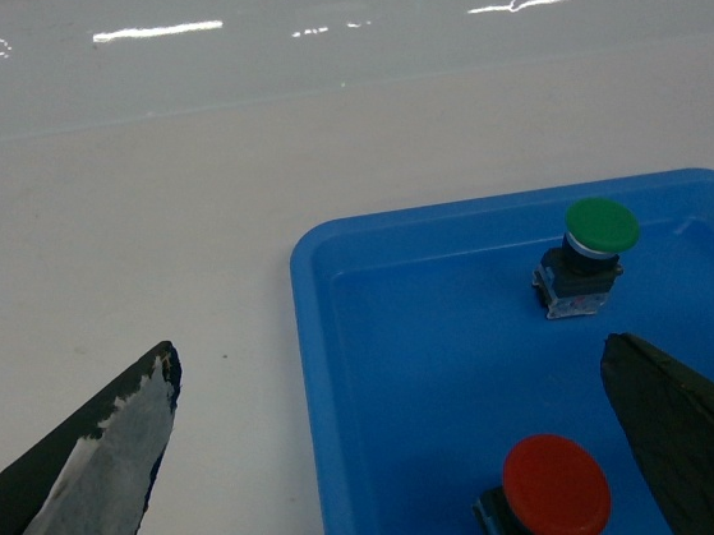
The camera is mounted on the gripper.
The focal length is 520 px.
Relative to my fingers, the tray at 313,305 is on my left.
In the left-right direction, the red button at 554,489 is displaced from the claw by 66 millimetres right.
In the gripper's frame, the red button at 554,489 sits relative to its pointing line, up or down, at 102 millimetres down.
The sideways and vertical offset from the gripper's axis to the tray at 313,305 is 28 millimetres left and 114 millimetres down.
